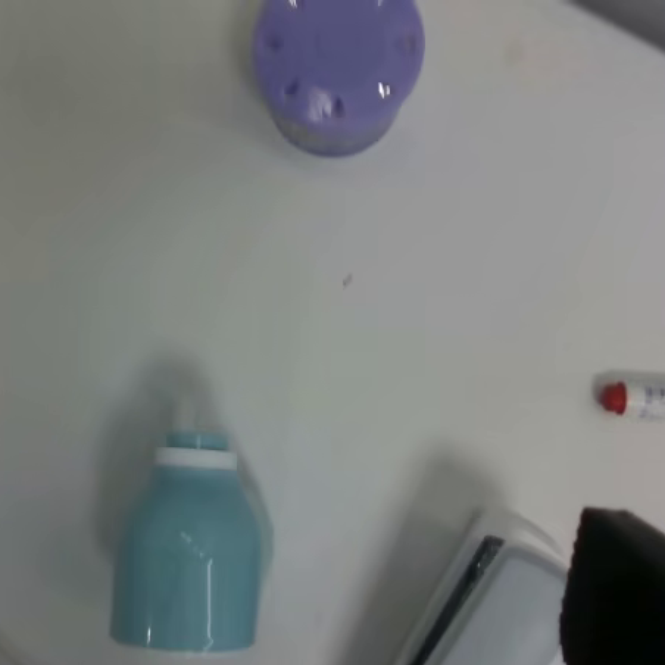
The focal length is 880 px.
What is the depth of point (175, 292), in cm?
44.2
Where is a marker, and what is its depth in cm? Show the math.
Position in the image: (653, 397)
Edges: (653, 380), (653, 418)
Size in the image = 418 - 380 = 38 px
Real size ≈ 1.8 cm
Depth = focal length · real size / size in the image = 880 · 1.8 / 38 = 41.7 cm
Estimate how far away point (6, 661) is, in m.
0.428
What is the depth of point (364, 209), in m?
0.439
